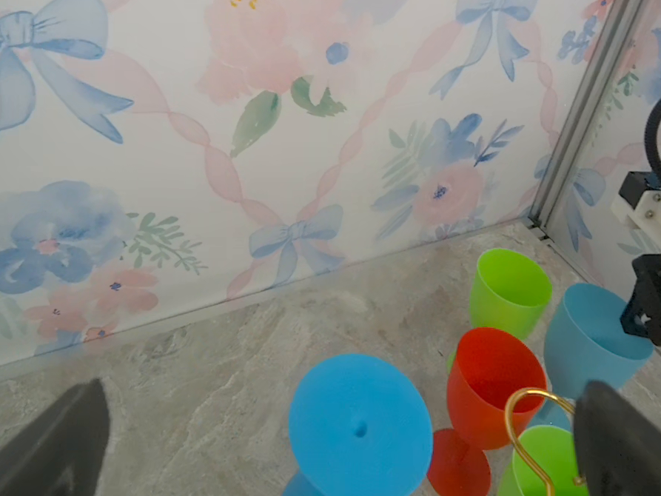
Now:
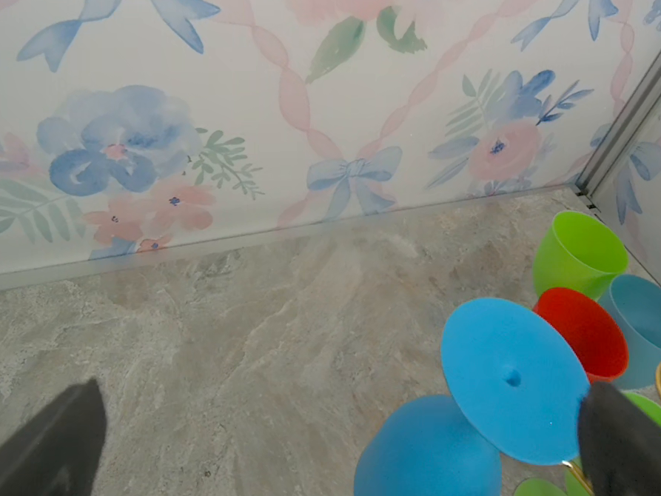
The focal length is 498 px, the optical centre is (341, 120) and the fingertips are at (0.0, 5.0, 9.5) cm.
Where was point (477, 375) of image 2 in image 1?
[321, 432]
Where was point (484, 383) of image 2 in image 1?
[328, 439]
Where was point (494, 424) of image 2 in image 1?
[333, 477]
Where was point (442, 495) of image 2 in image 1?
out of view
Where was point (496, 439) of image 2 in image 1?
[331, 492]
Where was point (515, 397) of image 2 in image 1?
[359, 448]
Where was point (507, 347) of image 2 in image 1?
[356, 400]
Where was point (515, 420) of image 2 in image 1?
[355, 469]
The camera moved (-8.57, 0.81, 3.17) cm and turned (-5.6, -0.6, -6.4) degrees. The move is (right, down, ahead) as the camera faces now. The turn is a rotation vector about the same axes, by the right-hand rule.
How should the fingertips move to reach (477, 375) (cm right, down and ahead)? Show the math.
Same point in image 1: (321, 432)
Lens distortion: small
Corrected for the turn = (321, 432) rotated by (5.6, 0.6, 6.4) degrees = (297, 364)
Disparity in x = 297 − 477 = -180 px
Pixels from centre = 297 − 341 = -44 px
Depth = (focal length × move right − pixels from centre × move ahead) ÷ disparity = (498 × (-8.57) − (-44) × 3.17) ÷ (-180) = (-4267.86 − (-139.48)) ÷ (-180) = -4128.38 ÷ (-180) = 22.9 cm
Right of the camera ≈ 6.3 cm
Down from the camera ≈ 11.0 cm
Offset = (right, down, depth) − fingertips = (6.3, 11.0, 22.9) − (0.0, 5.0, 9.5) = (6.3, 6.0, 13.4) cm
Between the fingers? no
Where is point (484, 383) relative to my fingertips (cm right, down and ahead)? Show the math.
Same point in image 1: (328, 439)
Lens distortion: small
Corrected for the turn = (328, 439) rotated by (5.6, 0.6, 6.4) degrees = (303, 371)
Disparity in x = 303 − 484 = -181 px
Pixels from centre = 303 − 341 = -38 px
Depth = (focal length × move right − pixels from centre × move ahead) ÷ disparity = (498 × (-8.57) − (-38) × 3.17) ÷ (-181) = (-4267.86 − (-120.46)) ÷ (-181) = -4147.4 ÷ (-181) = 22.9 cm
Right of the camera ≈ 6.6 cm
Down from the camera ≈ 11.3 cm
Offset = (right, down, depth) − fingertips = (6.6, 11.3, 22.9) − (0.0, 5.0, 9.5) = (6.6, 6.3, 13.4) cm
Between the fingers? no
